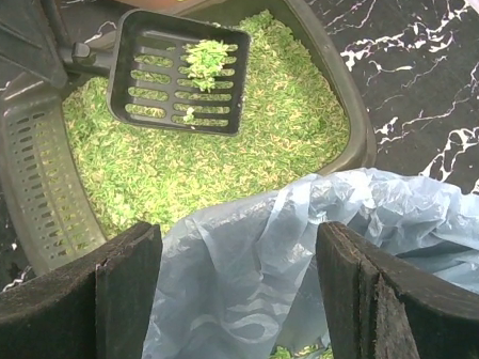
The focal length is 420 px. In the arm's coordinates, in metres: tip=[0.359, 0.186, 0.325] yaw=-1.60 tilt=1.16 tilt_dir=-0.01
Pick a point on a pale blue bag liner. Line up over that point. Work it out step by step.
Pale blue bag liner: pixel (238, 263)
Going straight down, the gripper lands at: (230, 238)
Error right in the image ≈ 0.003 m
Error up in the image ≈ -0.010 m
Image right, in the arm's axes = (cos(yaw), sin(yaw)) = (cos(-1.60), sin(-1.60)) = (-0.029, -1.000)
Image up, in the arm's axes = (-sin(yaw), cos(yaw)) = (1.000, -0.029)
Move = error right · image right + error up · image up = 0.003 · (-0.029, -1.000) + (-0.010) · (1.000, -0.029) = (-0.010, -0.003) m
New position = tip + move = (0.359, 0.186) + (-0.010, -0.003) = (0.349, 0.183) m
Distance to move = √((-0.010)² + (-0.003)²) = 0.010 m
Lined up before the move (within 0.02 m)? 0.010 < 0.02, so yes
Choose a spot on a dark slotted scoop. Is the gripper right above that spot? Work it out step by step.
Dark slotted scoop: pixel (153, 92)
Going straight down, the gripper lands at: (230, 238)
Error right in the image ≈ -0.077 m
Error up in the image ≈ 0.149 m
Image right, in the arm's axes = (cos(yaw), sin(yaw)) = (cos(-1.60), sin(-1.60)) = (-0.029, -1.000)
Image up, in the arm's axes = (-sin(yaw), cos(yaw)) = (1.000, -0.029)
Move = error right · image right + error up · image up = -0.077 · (-0.029, -1.000) + 0.149 · (1.000, -0.029) = (0.151, 0.073) m
New position = tip + move = (0.359, 0.186) + (0.151, 0.073) = (0.510, 0.259) m
Distance to move = √(0.151² + 0.073²) = 0.168 m
Lined up (within 0.02 m)? 0.168 ≥ 0.02, so no
